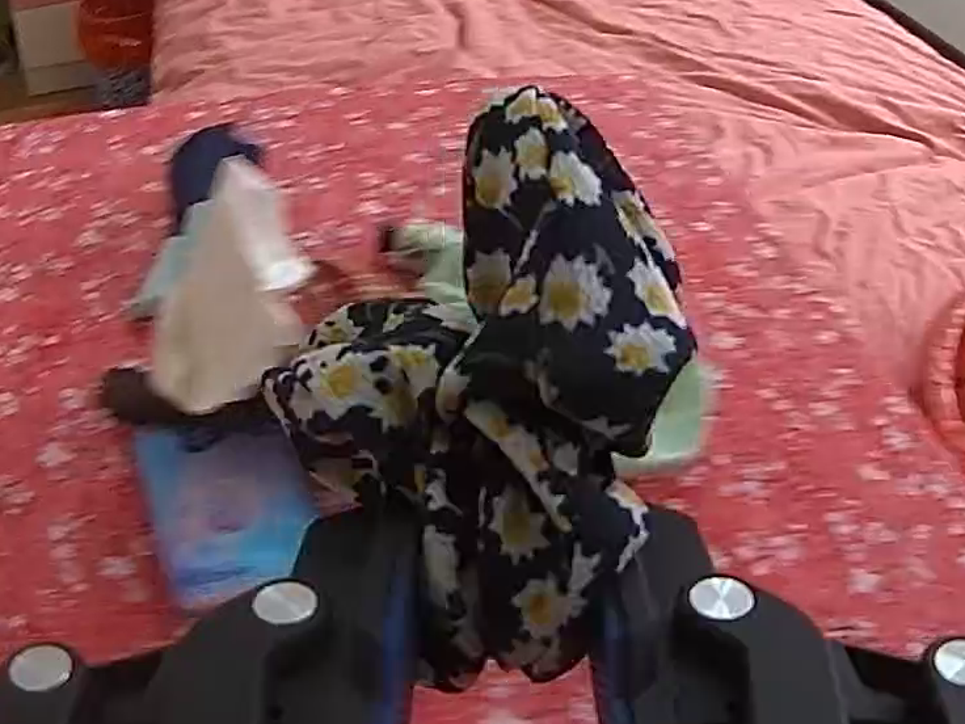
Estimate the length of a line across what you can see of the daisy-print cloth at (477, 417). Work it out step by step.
Actual span ≈ 4.9 cm
Edges: (350, 493), (681, 296)
Span in pixels = √((681 - 350)² + (493 - 296)²) = 385 px
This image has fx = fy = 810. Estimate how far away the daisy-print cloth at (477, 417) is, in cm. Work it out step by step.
Depth = focal length · actual span / span in pixels = 810 · 4.9 / 385 = 10.3 cm
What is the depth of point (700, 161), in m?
0.483
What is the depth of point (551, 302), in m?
0.097
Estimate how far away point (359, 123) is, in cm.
47.4
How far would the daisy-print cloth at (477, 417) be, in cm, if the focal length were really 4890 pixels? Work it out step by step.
Depth = focal length · actual span / span in pixels = 4890 · 4.9 / 385 = 62.2 cm
